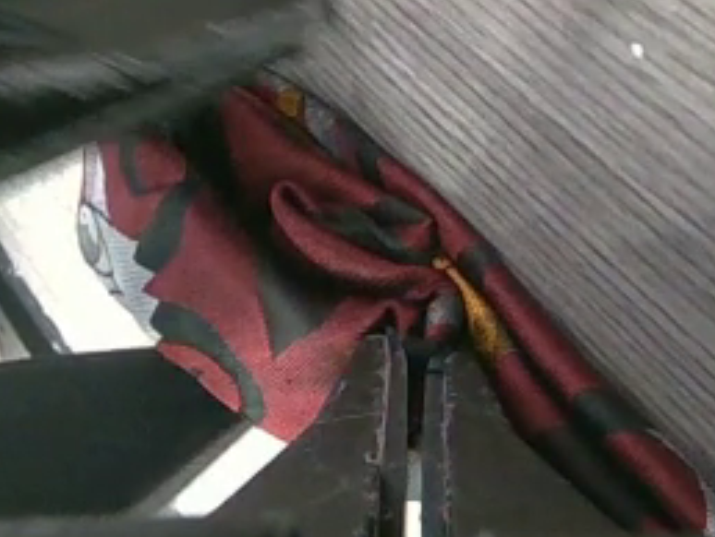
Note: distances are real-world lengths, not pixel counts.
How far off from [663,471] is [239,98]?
3.23 inches

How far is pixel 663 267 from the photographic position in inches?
4.56

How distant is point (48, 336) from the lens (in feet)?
1.32

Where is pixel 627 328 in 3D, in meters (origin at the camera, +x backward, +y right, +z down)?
(-0.126, 0.032, 0.007)

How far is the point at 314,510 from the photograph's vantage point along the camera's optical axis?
0.287 feet

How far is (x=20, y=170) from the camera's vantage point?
120 mm

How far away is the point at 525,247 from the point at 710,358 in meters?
0.03

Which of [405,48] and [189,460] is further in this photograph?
[189,460]

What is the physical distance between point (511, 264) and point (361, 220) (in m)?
0.02

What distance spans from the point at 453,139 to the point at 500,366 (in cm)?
3.0

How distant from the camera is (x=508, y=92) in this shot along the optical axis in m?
0.13

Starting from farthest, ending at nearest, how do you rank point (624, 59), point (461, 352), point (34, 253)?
1. point (34, 253)
2. point (461, 352)
3. point (624, 59)

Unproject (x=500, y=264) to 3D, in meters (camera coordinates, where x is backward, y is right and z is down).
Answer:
(-0.141, 0.019, -0.001)

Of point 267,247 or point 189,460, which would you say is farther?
point 189,460

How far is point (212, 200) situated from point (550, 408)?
0.06m

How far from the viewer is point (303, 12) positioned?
14.7cm

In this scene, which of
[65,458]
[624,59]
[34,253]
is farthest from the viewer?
[34,253]

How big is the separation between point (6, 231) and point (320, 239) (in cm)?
28.2

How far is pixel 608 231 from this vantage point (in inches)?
4.79

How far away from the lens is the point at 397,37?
5.56 inches

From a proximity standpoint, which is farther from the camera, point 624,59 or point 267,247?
point 267,247

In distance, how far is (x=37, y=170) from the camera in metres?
0.12

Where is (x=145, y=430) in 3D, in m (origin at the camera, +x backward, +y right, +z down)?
(-0.181, -0.034, 0.026)
